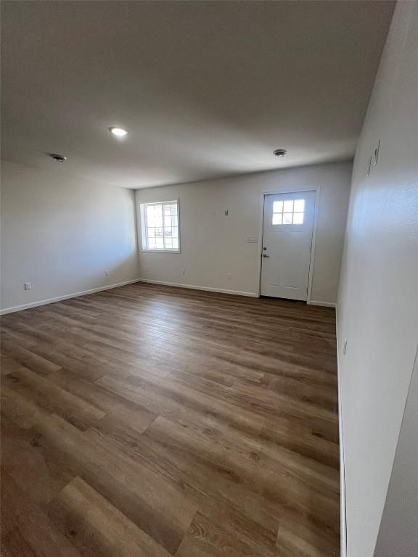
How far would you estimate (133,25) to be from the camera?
1.25 m

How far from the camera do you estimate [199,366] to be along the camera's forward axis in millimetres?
2184

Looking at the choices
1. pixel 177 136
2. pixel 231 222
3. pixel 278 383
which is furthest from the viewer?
pixel 231 222

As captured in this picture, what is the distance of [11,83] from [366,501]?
3167 mm

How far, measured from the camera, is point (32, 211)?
3854 mm

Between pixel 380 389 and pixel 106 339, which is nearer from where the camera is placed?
pixel 380 389

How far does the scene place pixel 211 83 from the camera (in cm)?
172

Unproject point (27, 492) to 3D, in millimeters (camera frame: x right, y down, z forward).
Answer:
(-938, 1107, 1139)

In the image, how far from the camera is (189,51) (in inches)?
56.4

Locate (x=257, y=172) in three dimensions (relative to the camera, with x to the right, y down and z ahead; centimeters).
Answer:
(93, -201, 416)

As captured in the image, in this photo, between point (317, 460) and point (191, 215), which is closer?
point (317, 460)

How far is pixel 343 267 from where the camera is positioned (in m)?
2.93

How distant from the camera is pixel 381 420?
63 cm

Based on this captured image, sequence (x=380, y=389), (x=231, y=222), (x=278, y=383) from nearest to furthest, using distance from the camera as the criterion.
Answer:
(x=380, y=389)
(x=278, y=383)
(x=231, y=222)

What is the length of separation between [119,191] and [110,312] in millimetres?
3219

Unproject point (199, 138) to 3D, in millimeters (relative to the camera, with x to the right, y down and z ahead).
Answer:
(-119, -1700, 2662)

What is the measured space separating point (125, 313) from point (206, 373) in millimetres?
2169

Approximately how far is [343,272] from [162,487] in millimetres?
2842

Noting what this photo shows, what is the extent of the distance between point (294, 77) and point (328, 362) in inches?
99.5

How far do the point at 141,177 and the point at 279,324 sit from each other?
12.7 ft

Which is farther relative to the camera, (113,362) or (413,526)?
(113,362)

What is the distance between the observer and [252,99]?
1914 millimetres

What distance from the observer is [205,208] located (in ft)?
15.9
